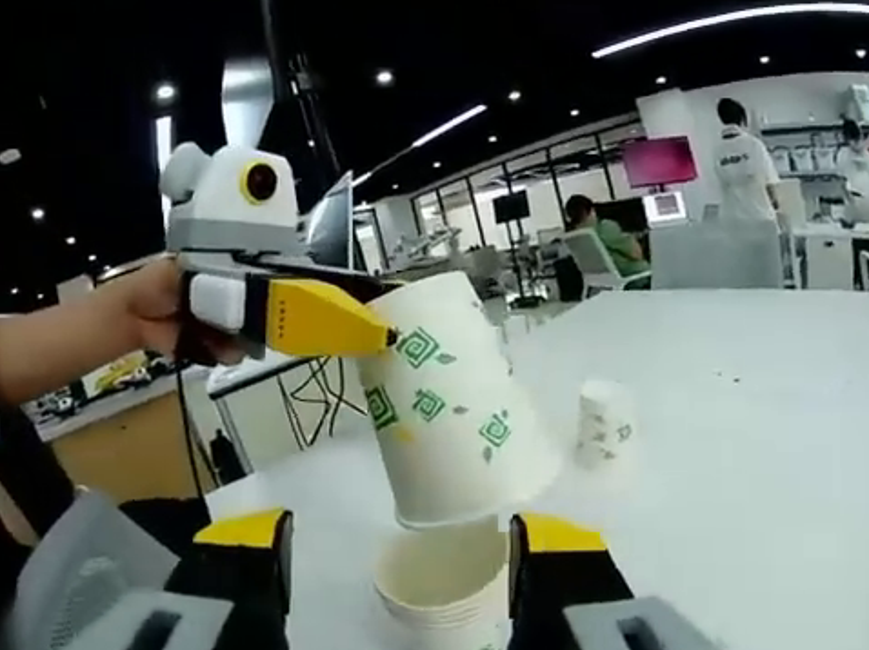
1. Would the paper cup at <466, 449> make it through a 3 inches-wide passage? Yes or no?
yes
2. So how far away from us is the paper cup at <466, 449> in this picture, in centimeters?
It's 12.1 centimeters away.
